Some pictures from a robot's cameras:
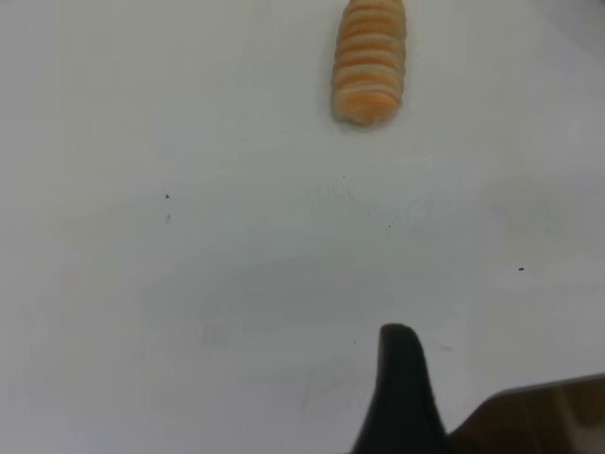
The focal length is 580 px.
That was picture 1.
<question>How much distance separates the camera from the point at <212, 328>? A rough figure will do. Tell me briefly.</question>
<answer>Approximately 45 cm.</answer>
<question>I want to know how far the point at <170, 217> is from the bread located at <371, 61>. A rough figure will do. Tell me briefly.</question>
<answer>Close to 22 cm.</answer>
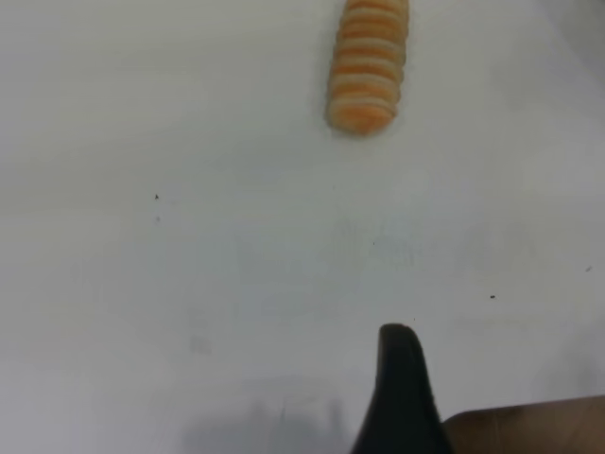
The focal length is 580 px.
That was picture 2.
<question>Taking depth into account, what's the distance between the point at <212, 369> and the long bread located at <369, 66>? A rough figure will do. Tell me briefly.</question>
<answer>Around 29 cm, point to point.</answer>
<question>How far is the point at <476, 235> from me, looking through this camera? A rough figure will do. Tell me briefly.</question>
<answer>It's roughly 51 cm from the lens.</answer>
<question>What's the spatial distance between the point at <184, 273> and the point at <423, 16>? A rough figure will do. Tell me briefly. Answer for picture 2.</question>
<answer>Straight line: 33 cm.</answer>
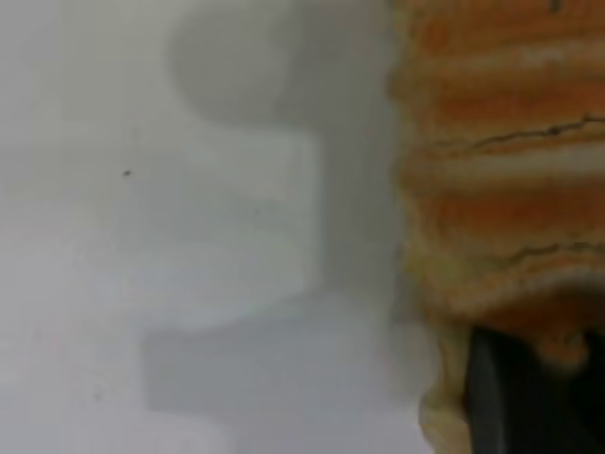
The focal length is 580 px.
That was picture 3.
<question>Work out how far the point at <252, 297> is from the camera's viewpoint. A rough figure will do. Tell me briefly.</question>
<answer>Depth: 15 cm.</answer>
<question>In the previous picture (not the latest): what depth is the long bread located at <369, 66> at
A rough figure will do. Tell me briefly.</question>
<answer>I'd estimate 50 cm.</answer>
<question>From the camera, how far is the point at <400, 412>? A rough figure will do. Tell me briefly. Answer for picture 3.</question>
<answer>About 16 cm.</answer>
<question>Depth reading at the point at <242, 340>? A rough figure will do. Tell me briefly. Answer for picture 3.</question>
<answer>It's 16 cm away.</answer>
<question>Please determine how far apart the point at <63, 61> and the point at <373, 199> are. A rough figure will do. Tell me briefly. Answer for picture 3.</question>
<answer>8 cm</answer>
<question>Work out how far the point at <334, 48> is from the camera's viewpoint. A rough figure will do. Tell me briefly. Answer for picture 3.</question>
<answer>Maybe 14 cm.</answer>
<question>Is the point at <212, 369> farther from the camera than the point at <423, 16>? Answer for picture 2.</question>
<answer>no</answer>
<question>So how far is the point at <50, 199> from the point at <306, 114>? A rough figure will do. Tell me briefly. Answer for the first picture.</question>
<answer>Roughly 24 cm in a straight line.</answer>
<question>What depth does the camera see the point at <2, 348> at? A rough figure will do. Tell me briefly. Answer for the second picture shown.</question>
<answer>It's 47 cm away.</answer>
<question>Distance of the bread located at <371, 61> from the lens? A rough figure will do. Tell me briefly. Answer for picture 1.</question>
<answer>Depth: 51 cm.</answer>
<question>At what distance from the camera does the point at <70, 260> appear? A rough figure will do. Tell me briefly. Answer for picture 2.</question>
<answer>Approximately 49 cm.</answer>
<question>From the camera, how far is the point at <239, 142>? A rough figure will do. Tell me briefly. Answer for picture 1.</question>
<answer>Roughly 53 cm from the viewpoint.</answer>
